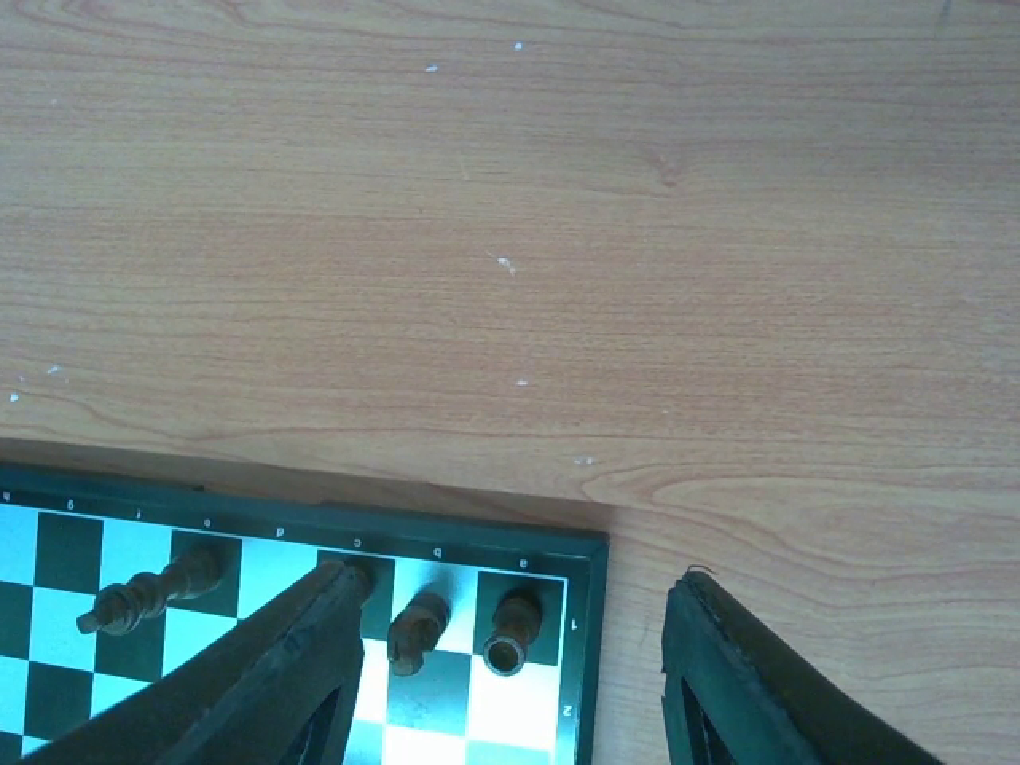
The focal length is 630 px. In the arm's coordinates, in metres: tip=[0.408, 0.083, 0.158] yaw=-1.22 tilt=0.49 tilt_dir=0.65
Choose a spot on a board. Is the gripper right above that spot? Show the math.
Board: pixel (80, 534)
Spot straight below the gripper: (580, 478)
Gap right in the image ≈ -0.204 m
Gap up in the image ≈ -0.029 m
Image right, in the arm's axes = (cos(yaw), sin(yaw)) = (cos(-1.22), sin(-1.22)) = (0.344, -0.939)
Image up, in the arm's axes = (-sin(yaw), cos(yaw)) = (0.939, 0.344)
Move = gap right × image right + gap up × image up = -0.204 × (0.344, -0.939) + (-0.029) × (0.939, 0.344) = (-0.097, 0.182) m
Goal = tip + move = (0.408, 0.083) + (-0.097, 0.182) = (0.311, 0.265) m
Length of the move = √((-0.097)² + 0.182²) = 0.206 m
Lined up (within 0.02 m)? 0.206 ≥ 0.02, so no
